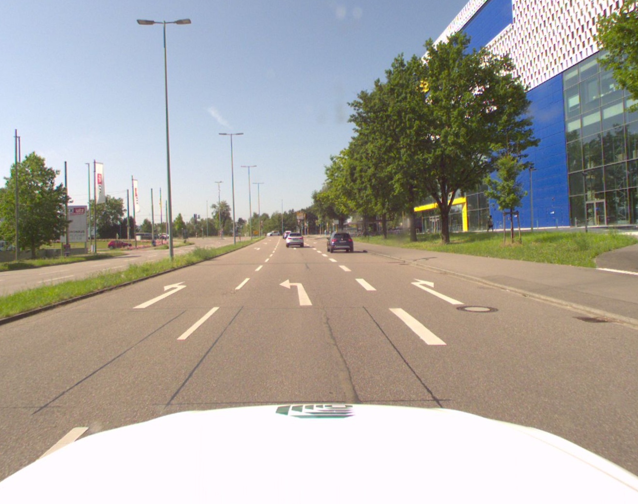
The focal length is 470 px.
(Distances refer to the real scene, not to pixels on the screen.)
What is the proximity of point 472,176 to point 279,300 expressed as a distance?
3159cm

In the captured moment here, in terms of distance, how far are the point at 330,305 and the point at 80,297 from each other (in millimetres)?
6121

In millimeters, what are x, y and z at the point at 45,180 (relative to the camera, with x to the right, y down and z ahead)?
(-26038, -6710, 43844)

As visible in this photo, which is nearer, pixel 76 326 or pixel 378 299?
pixel 76 326

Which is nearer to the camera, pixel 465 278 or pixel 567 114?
pixel 465 278

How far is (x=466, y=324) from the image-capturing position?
25.1 ft

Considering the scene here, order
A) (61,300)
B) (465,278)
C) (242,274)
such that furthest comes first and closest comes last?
(242,274), (465,278), (61,300)

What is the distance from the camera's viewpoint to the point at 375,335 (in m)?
6.82

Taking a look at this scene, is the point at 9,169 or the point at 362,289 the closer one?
the point at 362,289

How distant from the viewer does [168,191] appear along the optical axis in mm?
22735

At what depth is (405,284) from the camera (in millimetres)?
13299

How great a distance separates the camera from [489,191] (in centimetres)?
2547

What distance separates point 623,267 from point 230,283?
11.4 metres

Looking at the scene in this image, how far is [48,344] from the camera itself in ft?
21.3

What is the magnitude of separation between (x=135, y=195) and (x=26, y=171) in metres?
28.4

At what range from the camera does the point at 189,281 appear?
583 inches

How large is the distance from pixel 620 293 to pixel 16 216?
44261 mm

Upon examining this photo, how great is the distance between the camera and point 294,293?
37.7ft

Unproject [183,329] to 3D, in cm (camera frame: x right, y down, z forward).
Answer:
(-214, 119, 741)

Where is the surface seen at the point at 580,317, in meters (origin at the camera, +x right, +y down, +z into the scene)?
(4.44, 1.08, 8.21)

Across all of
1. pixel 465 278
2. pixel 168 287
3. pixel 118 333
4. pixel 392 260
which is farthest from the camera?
pixel 392 260

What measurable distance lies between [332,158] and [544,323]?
6157cm

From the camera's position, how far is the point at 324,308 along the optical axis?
922cm
